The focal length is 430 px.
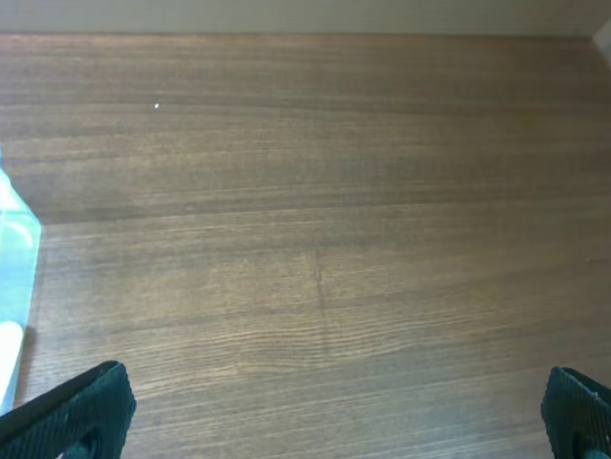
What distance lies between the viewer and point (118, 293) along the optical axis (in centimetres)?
35.3

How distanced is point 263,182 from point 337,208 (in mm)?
76

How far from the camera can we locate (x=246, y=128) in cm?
44.3

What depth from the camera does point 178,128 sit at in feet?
1.421

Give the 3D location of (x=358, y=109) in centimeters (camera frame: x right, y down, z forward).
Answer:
(6.0, -13.4, 47.6)

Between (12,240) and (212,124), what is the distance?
0.656ft

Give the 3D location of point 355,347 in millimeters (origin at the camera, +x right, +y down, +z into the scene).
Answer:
(42, 99, 356)

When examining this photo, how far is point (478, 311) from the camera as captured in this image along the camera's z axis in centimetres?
38.5

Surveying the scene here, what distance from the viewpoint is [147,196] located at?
395 millimetres

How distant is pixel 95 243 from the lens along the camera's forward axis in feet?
1.212

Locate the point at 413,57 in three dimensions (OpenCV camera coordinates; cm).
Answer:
(13.7, -21.8, 52.8)

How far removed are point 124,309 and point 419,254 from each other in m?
0.262

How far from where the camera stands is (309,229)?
0.400 metres

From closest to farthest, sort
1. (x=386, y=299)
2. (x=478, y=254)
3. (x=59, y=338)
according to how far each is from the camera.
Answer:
(x=59, y=338) < (x=386, y=299) < (x=478, y=254)

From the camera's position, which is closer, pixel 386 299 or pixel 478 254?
pixel 386 299

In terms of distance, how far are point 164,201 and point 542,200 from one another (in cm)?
39.3

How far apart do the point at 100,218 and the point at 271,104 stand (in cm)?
20.5

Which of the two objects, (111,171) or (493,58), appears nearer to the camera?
(111,171)

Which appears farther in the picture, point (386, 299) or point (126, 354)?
point (386, 299)

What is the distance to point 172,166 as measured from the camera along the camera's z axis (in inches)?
16.25

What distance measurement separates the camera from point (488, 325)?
1.244ft

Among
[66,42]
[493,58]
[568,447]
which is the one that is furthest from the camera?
[493,58]

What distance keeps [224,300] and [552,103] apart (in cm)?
47.7
